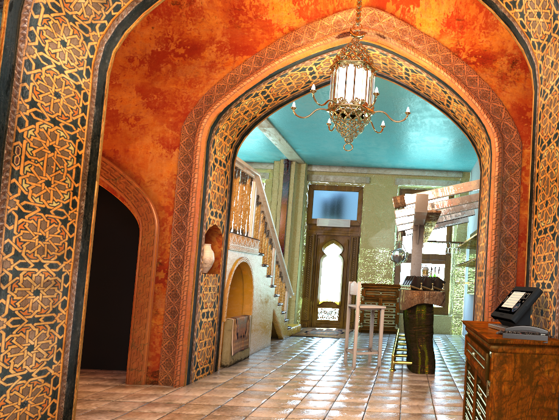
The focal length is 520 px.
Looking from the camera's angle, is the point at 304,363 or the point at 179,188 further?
the point at 304,363

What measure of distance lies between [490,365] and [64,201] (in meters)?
3.37

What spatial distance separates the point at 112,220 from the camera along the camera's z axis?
796cm

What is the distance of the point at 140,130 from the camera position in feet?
23.4

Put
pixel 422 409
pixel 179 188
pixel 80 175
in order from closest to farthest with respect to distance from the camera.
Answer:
pixel 80 175, pixel 422 409, pixel 179 188

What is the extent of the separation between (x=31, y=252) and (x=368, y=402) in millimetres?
3578

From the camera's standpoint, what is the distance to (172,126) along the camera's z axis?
7.05 m

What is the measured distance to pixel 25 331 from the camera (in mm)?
4077

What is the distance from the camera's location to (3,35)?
3864 mm

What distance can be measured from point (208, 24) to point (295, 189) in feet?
24.7

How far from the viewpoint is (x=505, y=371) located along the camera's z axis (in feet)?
9.43

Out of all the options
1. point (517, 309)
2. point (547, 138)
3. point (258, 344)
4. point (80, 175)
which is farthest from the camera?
point (258, 344)

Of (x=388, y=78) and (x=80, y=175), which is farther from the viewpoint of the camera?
(x=388, y=78)

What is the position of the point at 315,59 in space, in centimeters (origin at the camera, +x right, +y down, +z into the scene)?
(44, -195, 699)

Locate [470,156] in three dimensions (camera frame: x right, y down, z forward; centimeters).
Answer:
(449, -132, 1196)

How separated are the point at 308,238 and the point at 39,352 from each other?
1059 cm

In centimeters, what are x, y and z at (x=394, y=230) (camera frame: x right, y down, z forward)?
(306, 53, 1385)

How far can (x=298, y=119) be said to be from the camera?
34.6 ft

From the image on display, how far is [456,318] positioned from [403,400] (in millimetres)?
8203

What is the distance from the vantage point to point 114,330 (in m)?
7.74

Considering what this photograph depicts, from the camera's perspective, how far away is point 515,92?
609cm

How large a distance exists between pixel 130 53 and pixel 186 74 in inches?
30.0

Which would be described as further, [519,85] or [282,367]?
[282,367]
